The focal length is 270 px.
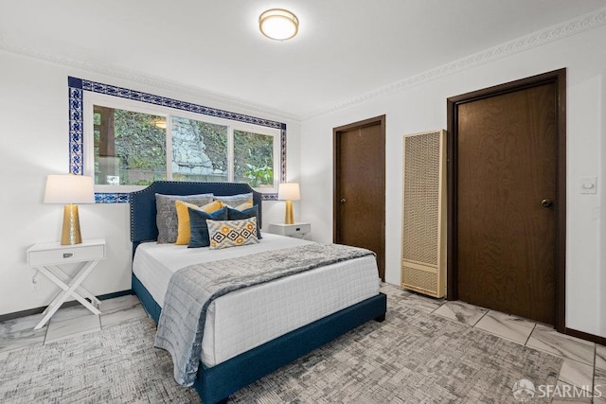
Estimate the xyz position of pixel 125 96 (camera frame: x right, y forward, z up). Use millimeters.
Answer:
(-2026, 3082, 1210)

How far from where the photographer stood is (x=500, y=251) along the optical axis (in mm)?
2643

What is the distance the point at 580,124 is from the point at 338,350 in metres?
2.56

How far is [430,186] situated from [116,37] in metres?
3.31

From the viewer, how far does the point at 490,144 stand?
8.81 ft

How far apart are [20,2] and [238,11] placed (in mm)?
1533

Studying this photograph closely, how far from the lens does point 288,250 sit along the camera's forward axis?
8.01 ft

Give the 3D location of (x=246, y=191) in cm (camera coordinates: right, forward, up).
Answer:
(-84, 402, 15)

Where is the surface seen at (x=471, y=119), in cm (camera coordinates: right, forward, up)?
(175, 281, 86)

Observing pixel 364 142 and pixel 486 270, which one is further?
pixel 364 142

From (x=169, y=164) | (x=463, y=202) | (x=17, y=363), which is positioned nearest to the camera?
(x=17, y=363)

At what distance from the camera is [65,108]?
8.96ft

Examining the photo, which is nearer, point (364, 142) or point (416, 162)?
point (416, 162)

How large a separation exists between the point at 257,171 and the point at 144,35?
7.68 ft

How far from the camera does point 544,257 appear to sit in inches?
93.4

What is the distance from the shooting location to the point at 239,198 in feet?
11.6

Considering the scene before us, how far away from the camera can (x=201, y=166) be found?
12.3ft

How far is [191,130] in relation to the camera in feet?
12.0

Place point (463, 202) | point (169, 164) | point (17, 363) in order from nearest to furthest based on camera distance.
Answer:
point (17, 363) → point (463, 202) → point (169, 164)

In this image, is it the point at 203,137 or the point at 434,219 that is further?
the point at 203,137

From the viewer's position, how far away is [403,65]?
2.90 metres

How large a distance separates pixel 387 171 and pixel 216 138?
2.44 metres

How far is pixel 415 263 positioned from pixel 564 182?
4.89 feet
